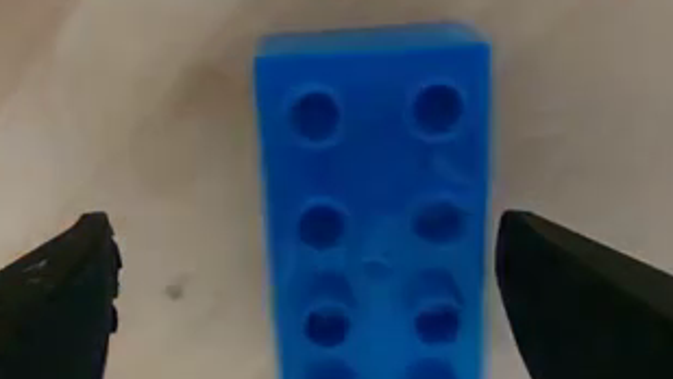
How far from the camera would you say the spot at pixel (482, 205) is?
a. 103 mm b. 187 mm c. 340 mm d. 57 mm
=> a
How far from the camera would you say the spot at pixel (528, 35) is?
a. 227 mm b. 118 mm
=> b
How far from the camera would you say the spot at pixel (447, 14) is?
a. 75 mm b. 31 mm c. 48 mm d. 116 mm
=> d
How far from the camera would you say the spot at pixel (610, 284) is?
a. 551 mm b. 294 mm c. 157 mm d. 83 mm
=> d
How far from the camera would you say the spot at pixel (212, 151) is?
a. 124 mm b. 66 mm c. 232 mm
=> a
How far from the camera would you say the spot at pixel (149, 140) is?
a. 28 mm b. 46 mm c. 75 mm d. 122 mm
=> d
